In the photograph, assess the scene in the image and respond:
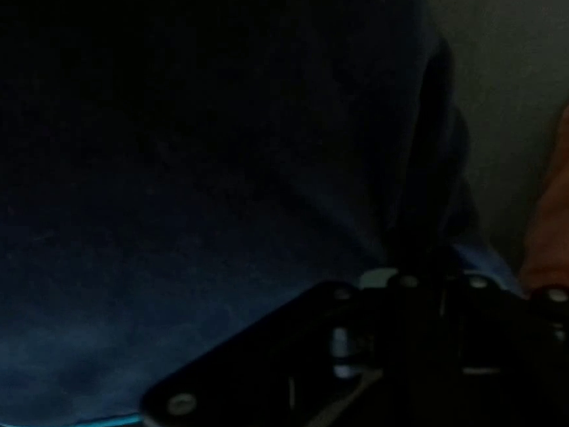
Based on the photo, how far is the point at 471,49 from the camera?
0.46 meters

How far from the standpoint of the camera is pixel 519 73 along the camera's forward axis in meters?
0.45

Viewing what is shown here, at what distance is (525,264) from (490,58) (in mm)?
213

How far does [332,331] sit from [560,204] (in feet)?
1.03

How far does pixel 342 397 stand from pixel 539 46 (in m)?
0.46

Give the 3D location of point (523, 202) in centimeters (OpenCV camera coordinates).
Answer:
(23.4, -1.1, 45.3)

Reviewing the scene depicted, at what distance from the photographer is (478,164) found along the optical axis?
0.46 m

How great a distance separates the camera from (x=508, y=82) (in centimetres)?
45.6

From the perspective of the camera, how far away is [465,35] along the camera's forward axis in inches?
18.24

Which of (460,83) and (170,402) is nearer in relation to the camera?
(170,402)

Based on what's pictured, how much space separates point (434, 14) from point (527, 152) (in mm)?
165

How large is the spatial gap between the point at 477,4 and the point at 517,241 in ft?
0.78

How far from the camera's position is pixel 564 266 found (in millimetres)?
309

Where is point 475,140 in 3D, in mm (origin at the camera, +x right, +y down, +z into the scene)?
(189, -72, 461)

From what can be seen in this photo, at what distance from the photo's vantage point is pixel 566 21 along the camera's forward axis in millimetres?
448

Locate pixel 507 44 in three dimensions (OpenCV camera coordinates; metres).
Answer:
(0.219, -0.167, 0.457)

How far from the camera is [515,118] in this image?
45.5cm

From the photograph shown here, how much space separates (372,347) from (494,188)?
387 mm

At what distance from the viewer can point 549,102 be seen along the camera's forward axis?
1.474 feet

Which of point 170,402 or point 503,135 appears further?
point 503,135
